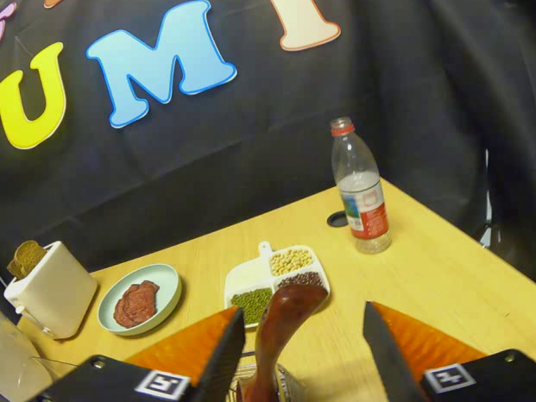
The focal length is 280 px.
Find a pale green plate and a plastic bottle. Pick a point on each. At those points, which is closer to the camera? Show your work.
Pale green plate: at (168, 284), depth ≈ 45.5 cm
Plastic bottle: at (359, 188), depth ≈ 35.2 cm
Compare the depths: 35.2 < 45.5
Closer to the camera: plastic bottle
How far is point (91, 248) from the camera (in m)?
0.69
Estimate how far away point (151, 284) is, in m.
0.46
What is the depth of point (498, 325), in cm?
20.5
